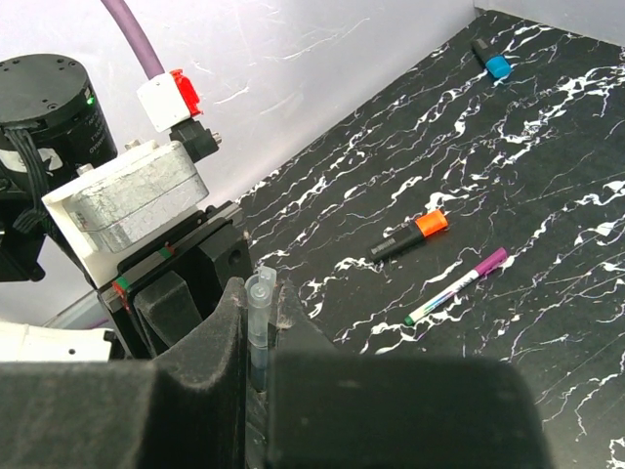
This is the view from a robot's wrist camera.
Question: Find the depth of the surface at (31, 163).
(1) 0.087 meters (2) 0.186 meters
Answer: (2)

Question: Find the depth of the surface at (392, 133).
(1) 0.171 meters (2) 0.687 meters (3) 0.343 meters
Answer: (2)

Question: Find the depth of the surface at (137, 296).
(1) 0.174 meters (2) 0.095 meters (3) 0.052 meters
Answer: (1)

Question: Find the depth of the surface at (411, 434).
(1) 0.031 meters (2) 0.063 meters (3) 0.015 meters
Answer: (1)

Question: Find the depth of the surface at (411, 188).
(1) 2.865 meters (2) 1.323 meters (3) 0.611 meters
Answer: (3)

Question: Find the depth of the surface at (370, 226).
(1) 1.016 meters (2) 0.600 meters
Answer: (2)

